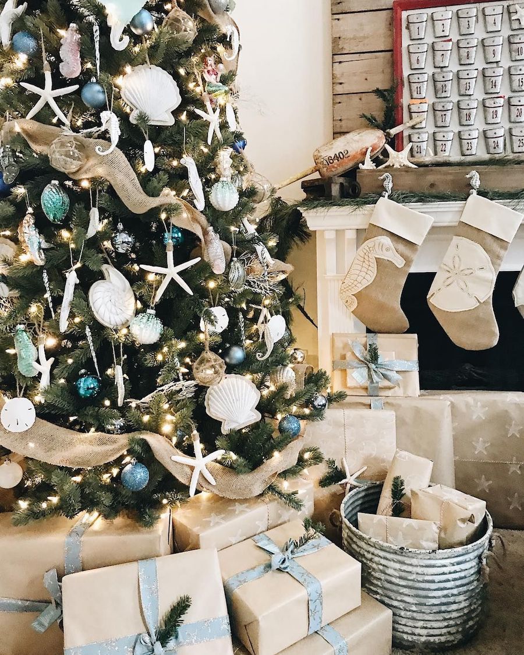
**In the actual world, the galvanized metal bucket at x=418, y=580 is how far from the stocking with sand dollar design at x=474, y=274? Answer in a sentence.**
Taking depth into account, the galvanized metal bucket at x=418, y=580 and the stocking with sand dollar design at x=474, y=274 are 0.96 metres apart.

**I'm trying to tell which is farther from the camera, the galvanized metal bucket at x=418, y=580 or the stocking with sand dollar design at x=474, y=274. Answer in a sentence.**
Comparing the galvanized metal bucket at x=418, y=580 with the stocking with sand dollar design at x=474, y=274, the object at greater depth is the stocking with sand dollar design.

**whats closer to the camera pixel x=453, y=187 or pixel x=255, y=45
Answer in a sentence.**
When pixel x=453, y=187 and pixel x=255, y=45 are compared by distance to the camera, the closer is pixel x=453, y=187.

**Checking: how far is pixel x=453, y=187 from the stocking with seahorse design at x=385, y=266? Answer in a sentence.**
A straight line from pixel x=453, y=187 to the stocking with seahorse design at x=385, y=266 would be 0.32 metres long.

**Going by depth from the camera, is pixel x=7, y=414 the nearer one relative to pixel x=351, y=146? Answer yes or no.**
Yes

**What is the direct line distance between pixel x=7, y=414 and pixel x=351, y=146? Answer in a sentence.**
The estimated distance from pixel x=351, y=146 to pixel x=7, y=414 is 1.34 metres.

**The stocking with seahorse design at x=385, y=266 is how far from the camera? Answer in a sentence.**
From the lens, the stocking with seahorse design at x=385, y=266 is about 2.34 metres away.

